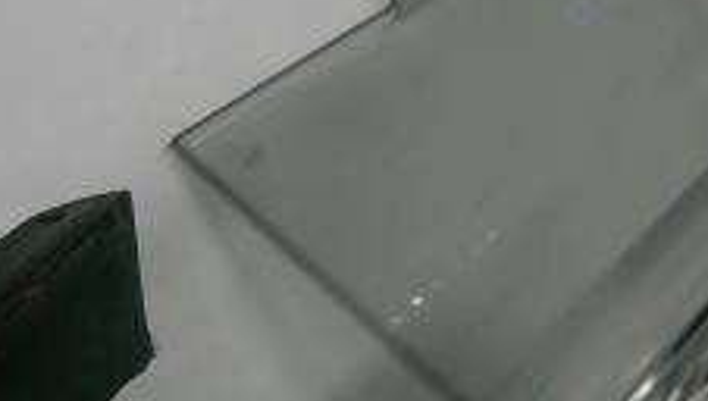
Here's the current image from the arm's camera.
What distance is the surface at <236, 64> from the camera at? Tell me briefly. 19.6 cm or so.
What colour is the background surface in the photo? The background surface is white or pale grey.
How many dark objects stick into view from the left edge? Just one
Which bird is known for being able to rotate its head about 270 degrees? The owl can turn its head about 270 degrees.
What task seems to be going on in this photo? Possibly handling a clear plastic object
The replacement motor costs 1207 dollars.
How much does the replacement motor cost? 1207 dollars
